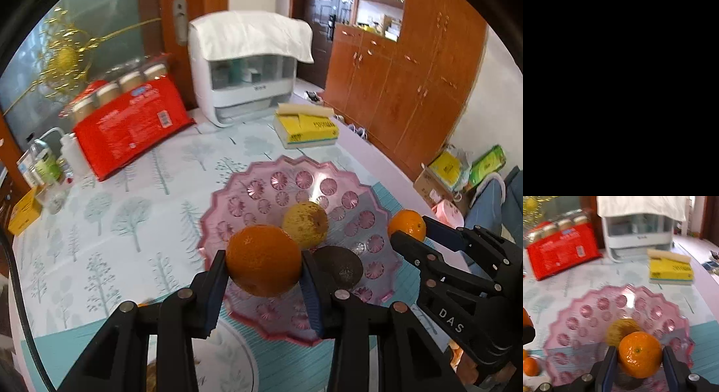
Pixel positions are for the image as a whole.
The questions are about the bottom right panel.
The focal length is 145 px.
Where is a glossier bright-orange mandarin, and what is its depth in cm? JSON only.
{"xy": [639, 354], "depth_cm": 10.2}
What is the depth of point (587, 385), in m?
0.070
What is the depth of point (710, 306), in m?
0.373
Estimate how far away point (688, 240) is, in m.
2.548
